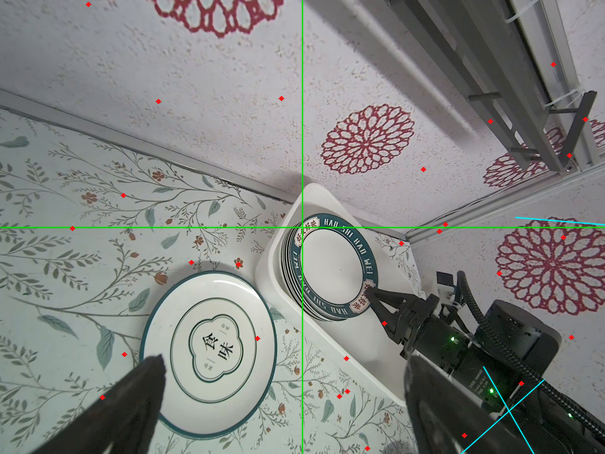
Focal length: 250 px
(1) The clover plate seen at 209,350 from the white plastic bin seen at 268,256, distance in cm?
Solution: around 13.6 cm
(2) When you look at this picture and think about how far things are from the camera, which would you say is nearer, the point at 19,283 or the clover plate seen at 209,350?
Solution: the point at 19,283
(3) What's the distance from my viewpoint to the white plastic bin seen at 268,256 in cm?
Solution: around 36.2 cm
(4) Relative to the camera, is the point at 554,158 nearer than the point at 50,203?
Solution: no
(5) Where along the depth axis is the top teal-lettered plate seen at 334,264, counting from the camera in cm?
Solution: around 47.6 cm
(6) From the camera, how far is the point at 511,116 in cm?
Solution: around 30.8 cm
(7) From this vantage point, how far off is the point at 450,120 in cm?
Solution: around 46.1 cm
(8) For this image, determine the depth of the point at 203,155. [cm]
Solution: around 43.8 cm
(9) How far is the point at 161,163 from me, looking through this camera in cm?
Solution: around 37.9 cm
